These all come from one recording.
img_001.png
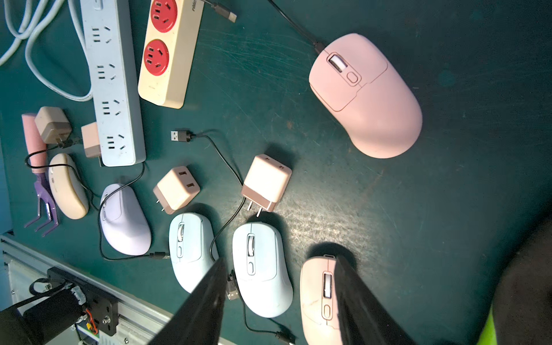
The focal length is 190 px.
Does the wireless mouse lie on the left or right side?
right
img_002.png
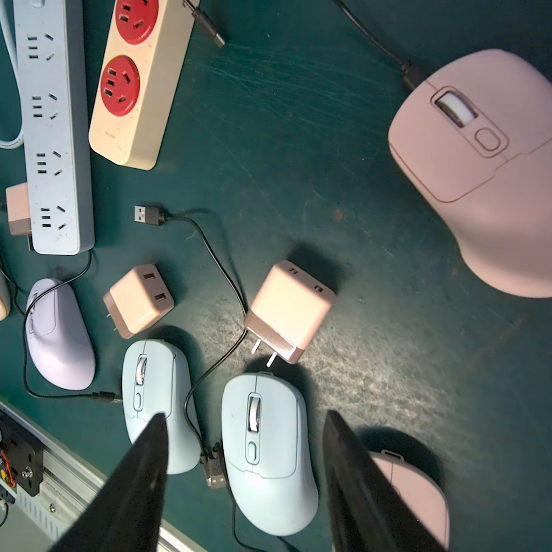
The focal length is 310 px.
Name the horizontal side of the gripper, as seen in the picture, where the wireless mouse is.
left
